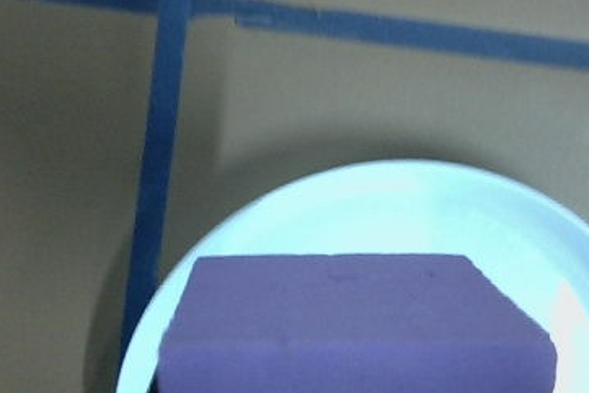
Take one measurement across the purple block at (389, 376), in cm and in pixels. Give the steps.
True size ≈ 5.9 cm
Edges: (159, 376), (553, 376)
Size in pixels = 553 − 159 = 394 px
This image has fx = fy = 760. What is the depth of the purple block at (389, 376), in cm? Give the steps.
Depth = focal length × true size ÷ size in pixels = 760 × 5.9 ÷ 394 = 11.4 cm
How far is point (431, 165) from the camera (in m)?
0.250
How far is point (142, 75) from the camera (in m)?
0.256
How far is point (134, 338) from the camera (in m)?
0.251
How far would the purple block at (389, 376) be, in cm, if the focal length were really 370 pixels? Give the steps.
Depth = focal length × true size ÷ size in pixels = 370 × 5.9 ÷ 394 = 5.5 cm
